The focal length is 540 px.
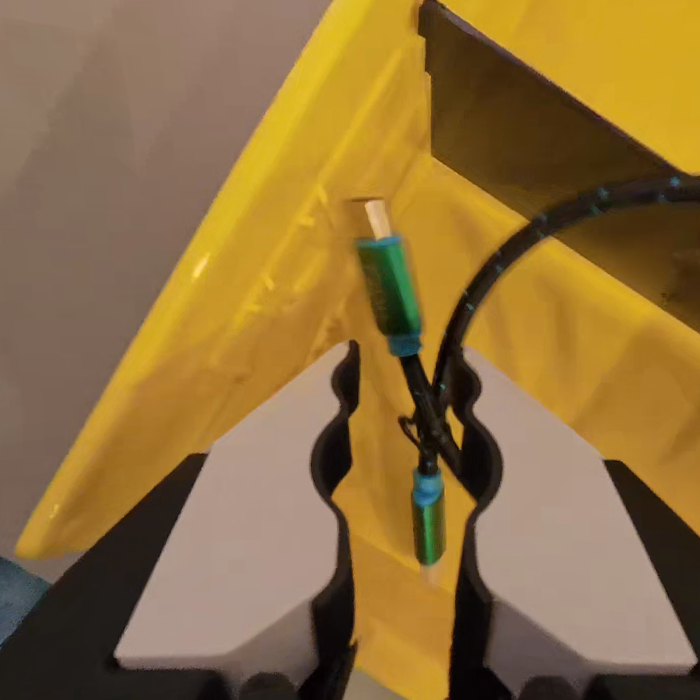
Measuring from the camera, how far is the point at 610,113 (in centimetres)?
19.3

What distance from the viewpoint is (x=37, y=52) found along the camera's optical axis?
22.1 centimetres

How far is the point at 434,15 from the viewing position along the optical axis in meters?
0.12

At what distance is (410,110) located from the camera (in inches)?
5.89

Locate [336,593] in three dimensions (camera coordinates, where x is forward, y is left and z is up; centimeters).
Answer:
(6.9, 0.1, -3.3)

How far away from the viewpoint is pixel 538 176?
15.5cm

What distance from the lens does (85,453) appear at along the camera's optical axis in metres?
0.10

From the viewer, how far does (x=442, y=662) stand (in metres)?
0.15

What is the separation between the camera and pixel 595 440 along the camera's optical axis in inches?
7.48

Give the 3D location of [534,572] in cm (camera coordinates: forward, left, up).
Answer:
(6.8, -2.6, -3.1)

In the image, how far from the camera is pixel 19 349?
0.717ft
